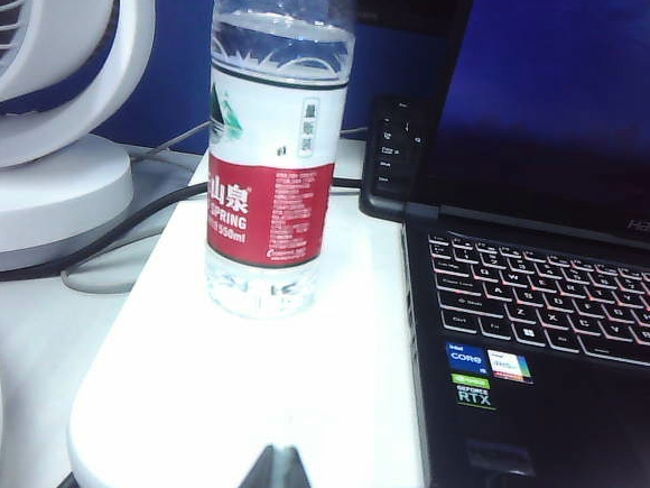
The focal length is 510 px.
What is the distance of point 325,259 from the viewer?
0.330 m

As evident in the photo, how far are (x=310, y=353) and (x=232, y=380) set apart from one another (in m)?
0.041

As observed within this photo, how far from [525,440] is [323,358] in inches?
3.73

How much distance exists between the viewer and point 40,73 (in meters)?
0.326

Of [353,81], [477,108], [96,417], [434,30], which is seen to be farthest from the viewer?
[353,81]

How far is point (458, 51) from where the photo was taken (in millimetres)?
320

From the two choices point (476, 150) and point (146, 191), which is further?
point (146, 191)

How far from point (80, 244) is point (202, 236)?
0.346 feet

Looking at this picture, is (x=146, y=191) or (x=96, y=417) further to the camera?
(x=146, y=191)

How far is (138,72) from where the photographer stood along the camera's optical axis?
38.8 cm

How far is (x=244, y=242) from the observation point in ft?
0.820

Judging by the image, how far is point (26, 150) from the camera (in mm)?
372

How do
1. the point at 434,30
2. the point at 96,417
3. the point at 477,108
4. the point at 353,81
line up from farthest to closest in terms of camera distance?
the point at 353,81
the point at 434,30
the point at 477,108
the point at 96,417

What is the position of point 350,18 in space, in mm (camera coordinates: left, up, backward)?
(-11, 97, -220)

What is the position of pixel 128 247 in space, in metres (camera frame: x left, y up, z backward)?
(0.154, -0.003, -0.401)

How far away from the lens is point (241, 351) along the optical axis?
0.246 m

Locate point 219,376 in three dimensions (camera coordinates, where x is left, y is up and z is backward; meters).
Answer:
(0.048, -0.060, -0.231)

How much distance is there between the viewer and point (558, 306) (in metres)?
0.297

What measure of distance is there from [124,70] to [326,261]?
0.675ft

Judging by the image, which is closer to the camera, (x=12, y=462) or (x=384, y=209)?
(x=12, y=462)

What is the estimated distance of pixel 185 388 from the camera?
222mm

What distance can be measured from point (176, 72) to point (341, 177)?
23.0cm

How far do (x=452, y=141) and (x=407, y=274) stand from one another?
105 mm
